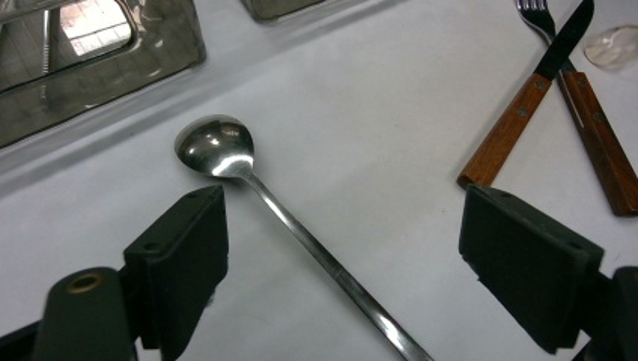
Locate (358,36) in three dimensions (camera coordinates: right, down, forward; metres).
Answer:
(0.027, -0.097, 0.220)

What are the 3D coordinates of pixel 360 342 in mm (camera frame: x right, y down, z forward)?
(19, 73, 147)

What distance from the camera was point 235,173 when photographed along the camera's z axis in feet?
0.53

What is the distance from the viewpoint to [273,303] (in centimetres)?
15.0

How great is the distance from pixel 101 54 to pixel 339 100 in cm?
12.4

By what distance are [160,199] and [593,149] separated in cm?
24.8

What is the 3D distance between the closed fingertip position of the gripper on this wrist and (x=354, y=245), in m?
0.06

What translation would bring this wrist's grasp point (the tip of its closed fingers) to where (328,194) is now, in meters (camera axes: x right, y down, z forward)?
(-0.004, 0.000, 0.060)

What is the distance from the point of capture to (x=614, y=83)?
22.5cm

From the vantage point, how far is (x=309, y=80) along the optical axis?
0.660 ft

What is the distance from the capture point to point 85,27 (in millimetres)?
194

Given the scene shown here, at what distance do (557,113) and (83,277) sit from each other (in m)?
0.26

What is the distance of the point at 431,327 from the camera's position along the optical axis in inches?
5.99

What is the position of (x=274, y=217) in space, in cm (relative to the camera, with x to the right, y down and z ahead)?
(-2.2, 1.8, 16.6)

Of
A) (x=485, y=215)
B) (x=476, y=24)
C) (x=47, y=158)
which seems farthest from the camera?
(x=476, y=24)

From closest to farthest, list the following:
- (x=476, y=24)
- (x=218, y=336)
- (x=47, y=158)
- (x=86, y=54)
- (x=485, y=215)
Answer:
1. (x=485, y=215)
2. (x=218, y=336)
3. (x=47, y=158)
4. (x=86, y=54)
5. (x=476, y=24)

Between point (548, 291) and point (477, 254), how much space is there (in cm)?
2.3

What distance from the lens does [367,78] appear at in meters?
0.21

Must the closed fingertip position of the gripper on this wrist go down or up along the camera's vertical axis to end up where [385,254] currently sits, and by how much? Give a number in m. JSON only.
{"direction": "down", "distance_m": 0.030}

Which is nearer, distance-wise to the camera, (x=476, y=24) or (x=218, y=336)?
(x=218, y=336)

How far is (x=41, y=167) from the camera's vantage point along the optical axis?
0.534ft

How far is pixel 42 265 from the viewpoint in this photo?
14.6cm

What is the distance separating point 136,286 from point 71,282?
1.1 centimetres

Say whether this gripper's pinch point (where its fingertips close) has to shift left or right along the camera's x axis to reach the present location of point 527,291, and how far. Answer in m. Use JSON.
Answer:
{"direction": "right", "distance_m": 0.038}

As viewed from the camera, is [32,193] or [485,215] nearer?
[485,215]

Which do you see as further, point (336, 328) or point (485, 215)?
point (336, 328)

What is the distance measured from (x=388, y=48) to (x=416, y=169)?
0.291 feet
